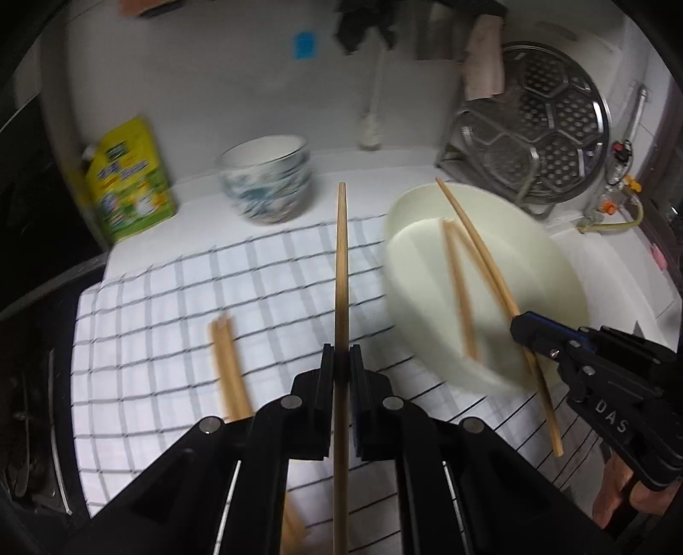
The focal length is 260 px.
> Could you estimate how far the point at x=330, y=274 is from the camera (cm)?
The camera is 30.5 centimeters from the point at x=330, y=274.
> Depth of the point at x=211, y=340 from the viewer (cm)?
It's 24.0 centimeters away.
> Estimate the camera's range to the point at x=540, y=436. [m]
0.198 meters, roughly.
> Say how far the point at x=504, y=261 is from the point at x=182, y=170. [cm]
Straight line: 51.0 centimeters.
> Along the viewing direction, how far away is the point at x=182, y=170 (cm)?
Maybe 32.9 centimeters.
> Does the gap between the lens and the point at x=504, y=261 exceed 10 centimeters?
yes
